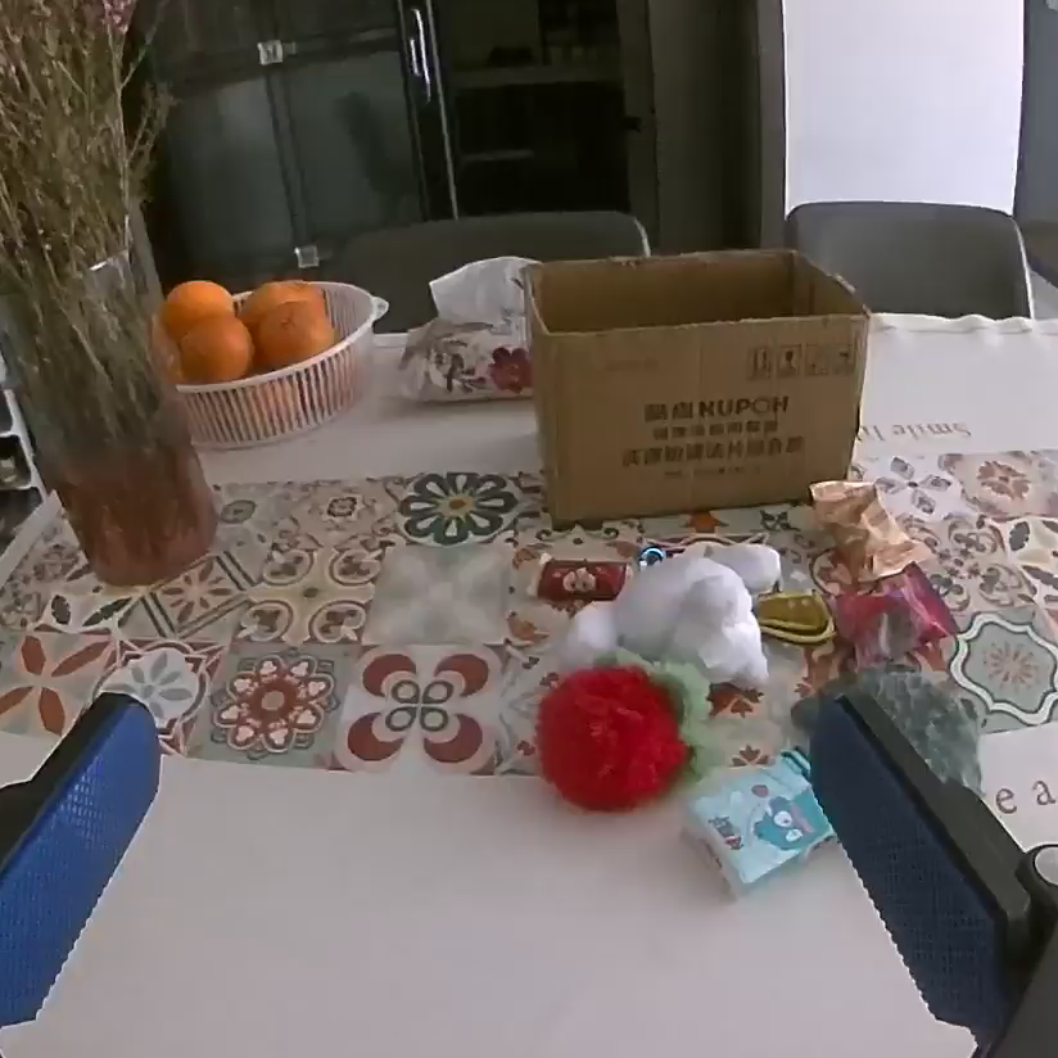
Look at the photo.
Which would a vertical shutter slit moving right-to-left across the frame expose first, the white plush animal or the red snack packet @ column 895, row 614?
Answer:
the red snack packet
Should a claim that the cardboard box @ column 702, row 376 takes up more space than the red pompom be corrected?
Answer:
no
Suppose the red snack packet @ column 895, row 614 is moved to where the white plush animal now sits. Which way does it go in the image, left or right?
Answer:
left
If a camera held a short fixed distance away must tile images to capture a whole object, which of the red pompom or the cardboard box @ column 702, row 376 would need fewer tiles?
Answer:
the red pompom
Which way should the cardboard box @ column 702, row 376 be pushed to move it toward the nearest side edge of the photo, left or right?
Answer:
right
